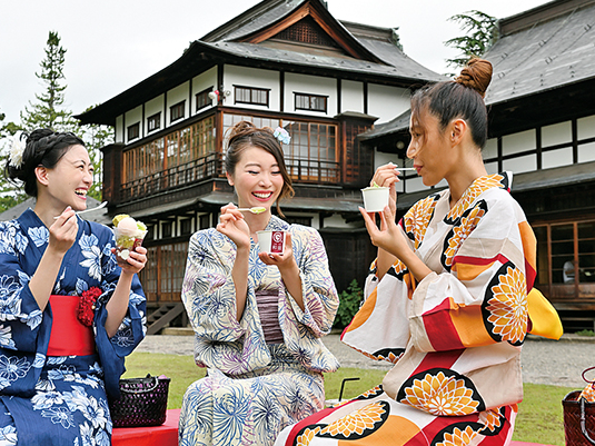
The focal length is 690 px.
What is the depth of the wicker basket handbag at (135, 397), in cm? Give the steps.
Edge pixels: (109, 402), (167, 402)
True span ≈ 28.2 cm
Span in pixels = 167 - 109 = 58 px
Depth = focal length · true span / span in pixels = 690 · 28.2 / 58 = 335.5 cm
